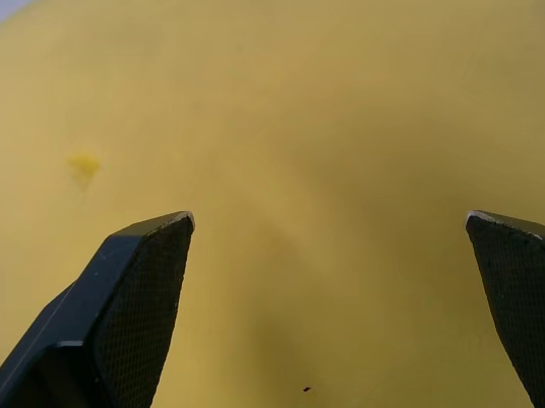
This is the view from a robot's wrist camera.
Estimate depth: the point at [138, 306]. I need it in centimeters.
The point at [138, 306] sits about 7.0 centimeters away.
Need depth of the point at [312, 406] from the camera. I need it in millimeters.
Roughly 105 millimeters from the viewpoint.
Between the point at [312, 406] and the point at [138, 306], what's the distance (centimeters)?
~5.9 centimeters
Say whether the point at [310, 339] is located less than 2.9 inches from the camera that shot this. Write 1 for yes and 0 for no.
0
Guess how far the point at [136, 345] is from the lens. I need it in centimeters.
6.9 centimeters, roughly.
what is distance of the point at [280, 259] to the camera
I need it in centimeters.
Estimated at 13.8 centimeters.
